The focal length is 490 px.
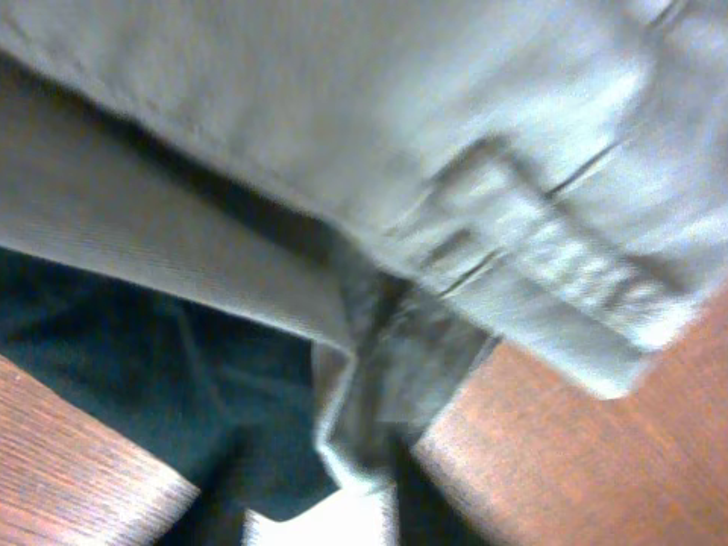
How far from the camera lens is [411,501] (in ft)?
0.234

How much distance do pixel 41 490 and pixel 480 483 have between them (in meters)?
0.165

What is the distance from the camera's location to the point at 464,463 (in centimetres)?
20.1

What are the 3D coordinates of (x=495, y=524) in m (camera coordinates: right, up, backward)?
(0.057, -0.110, -0.219)

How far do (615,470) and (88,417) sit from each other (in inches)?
8.57

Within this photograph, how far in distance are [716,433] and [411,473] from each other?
22.6 cm

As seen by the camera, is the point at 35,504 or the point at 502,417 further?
the point at 502,417

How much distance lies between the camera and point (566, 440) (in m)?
0.211

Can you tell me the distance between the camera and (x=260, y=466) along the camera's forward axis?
0.364 ft

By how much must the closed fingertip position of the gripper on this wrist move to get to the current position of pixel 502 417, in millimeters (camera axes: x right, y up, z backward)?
(63, -23, -103)

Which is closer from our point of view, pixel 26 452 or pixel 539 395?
pixel 26 452

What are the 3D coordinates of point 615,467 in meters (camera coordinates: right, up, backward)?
(0.111, -0.087, -0.226)

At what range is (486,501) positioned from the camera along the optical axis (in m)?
0.212

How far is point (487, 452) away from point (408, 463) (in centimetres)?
13.8

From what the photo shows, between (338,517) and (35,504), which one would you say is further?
(338,517)

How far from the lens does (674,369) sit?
0.212 metres

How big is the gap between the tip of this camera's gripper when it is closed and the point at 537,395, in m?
0.129

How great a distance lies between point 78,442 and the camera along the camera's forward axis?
0.152m

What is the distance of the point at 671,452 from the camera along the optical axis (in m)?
0.232

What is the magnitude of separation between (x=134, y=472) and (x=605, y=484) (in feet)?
0.657

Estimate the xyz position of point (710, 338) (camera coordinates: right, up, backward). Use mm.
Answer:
(141, -27, -212)

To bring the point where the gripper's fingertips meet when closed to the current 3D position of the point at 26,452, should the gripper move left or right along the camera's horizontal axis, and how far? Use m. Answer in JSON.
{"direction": "left", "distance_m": 0.100}

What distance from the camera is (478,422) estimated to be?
19.4 cm

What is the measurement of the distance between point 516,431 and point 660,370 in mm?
66
